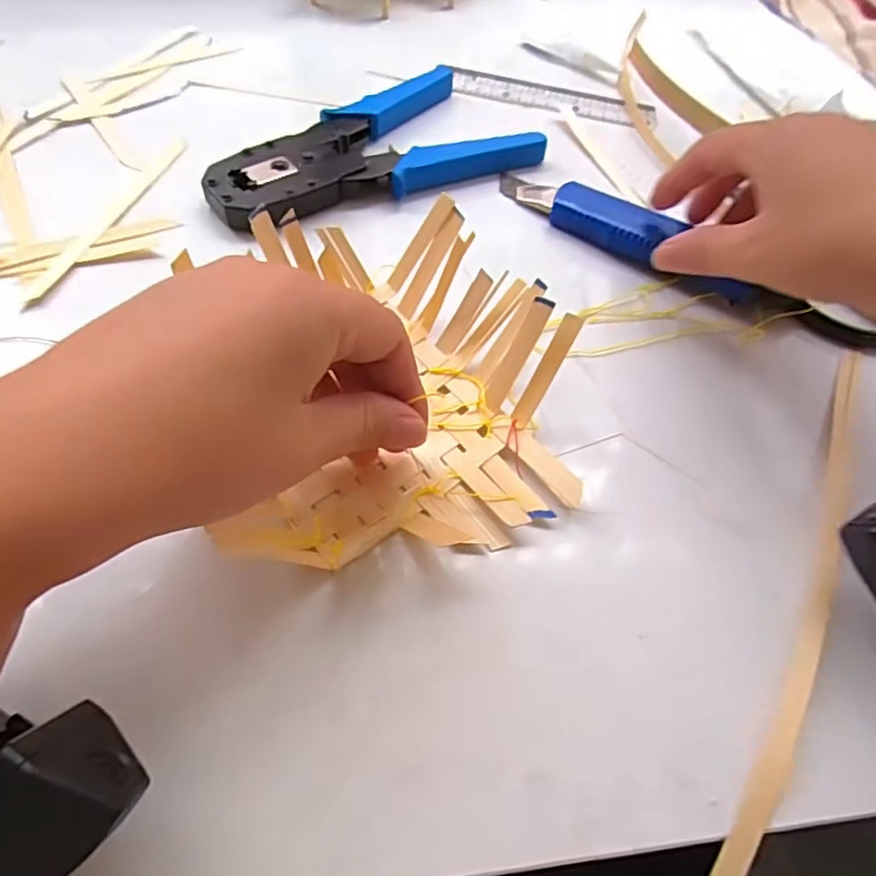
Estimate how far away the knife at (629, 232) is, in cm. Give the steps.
Opposite edges: (500, 188), (757, 289)
Actual size across the view ~ 15.1 cm
Size in pixels = sqrt((757 - 500)**2 + (289 - 188)**2) = 276 px
Focal length ~ 610 px
Depth = focal length * actual size / size in pixels = 610 * 15.1 / 276 = 33.4 cm
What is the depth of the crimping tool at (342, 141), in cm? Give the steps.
Opposite edges: (212, 210), (541, 132)
Actual size across the view ~ 20.0 cm
Size in pixels = sqrt((541 - 212)**2 + (210 - 132)**2) = 338 px
Depth = focal length * actual size / size in pixels = 610 * 20.0 / 338 = 36.1 cm
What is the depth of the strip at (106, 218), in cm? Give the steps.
Opposite edges: (183, 143), (22, 305)
Actual size across the view ~ 12.1 cm
Size in pixels = sqrt((183 - 22)**2 + (305 - 143)**2) = 228 px
Depth = focal length * actual size / size in pixels = 610 * 12.1 / 228 = 32.4 cm
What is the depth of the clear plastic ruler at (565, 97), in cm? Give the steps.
Opposite edges: (452, 80), (656, 119)
Actual size across the view ~ 14.4 cm
Size in pixels = sqrt((656 - 452)**2 + (119 - 80)**2) = 208 px
Depth = focal length * actual size / size in pixels = 610 * 14.4 / 208 = 42.2 cm
